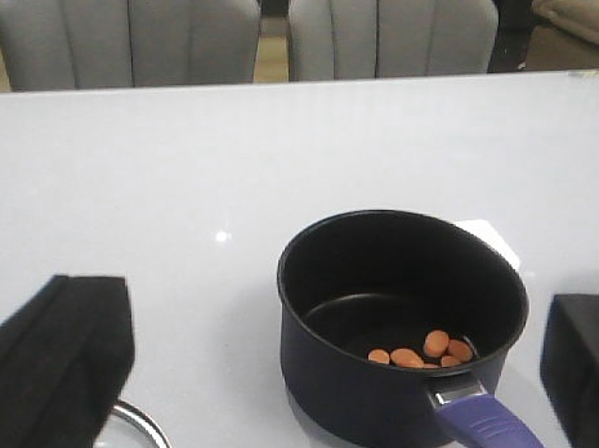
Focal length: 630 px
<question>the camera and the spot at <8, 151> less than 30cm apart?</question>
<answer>No.</answer>
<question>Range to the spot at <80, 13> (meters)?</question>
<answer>About 1.22m from the camera.</answer>
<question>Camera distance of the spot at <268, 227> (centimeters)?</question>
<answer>63cm, roughly.</answer>
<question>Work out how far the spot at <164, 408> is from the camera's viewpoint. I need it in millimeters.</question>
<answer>Close to 446mm.</answer>
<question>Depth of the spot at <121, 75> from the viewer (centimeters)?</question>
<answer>About 130cm from the camera.</answer>
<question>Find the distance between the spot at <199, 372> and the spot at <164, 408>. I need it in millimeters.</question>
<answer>Around 36mm, point to point.</answer>
